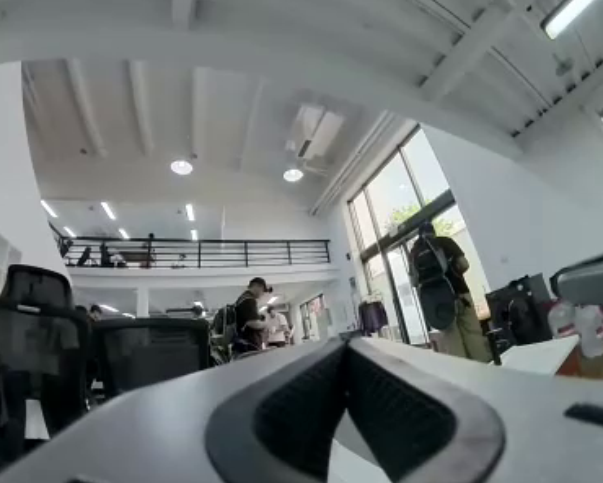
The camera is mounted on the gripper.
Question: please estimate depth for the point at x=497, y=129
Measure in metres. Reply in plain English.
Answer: Around 2.3 m.

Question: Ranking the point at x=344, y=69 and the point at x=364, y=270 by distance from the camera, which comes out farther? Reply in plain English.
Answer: The point at x=364, y=270 is deeper.

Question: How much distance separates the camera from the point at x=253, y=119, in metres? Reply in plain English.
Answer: I'd estimate 5.6 m.

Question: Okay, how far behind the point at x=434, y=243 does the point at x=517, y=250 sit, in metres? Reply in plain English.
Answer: 0.7 m behind.

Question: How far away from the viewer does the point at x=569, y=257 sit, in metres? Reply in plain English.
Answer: I'd say 2.0 m.

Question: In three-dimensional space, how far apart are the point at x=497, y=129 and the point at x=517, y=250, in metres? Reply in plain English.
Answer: I get 1.7 m.

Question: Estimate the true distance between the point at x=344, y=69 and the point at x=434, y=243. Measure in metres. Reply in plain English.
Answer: Roughly 1.6 m in a straight line.

